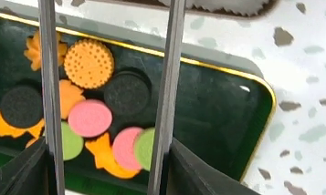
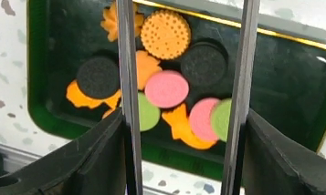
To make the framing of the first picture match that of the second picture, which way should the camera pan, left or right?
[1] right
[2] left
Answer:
2
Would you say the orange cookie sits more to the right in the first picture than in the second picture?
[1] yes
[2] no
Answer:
2
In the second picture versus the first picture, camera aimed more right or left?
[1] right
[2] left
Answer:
2
